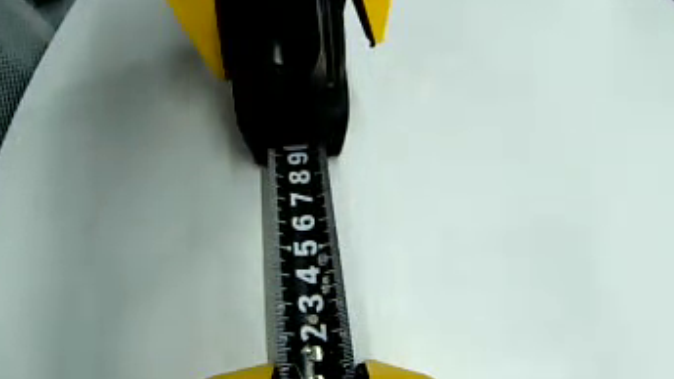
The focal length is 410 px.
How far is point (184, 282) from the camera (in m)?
0.147
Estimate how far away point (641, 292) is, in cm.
12.9
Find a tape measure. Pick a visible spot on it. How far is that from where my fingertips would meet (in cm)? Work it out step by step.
Where the fingertips would meet: pixel (330, 350), depth ≈ 12.5 cm
Tape measure: pixel (311, 346), depth ≈ 11.7 cm
Forward = object depth - fingertip depth = 11.7 - 12.5 = -0.8 cm
Right of the fingertips ≈ -0.6 cm
Down from the fingertips ≈ -0.5 cm
Straight-line distance = √(forward² + right² + down²) = √((-0.8)² + (-0.6)² + (-0.5)²) = 1.1 cm
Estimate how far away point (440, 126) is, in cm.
18.5
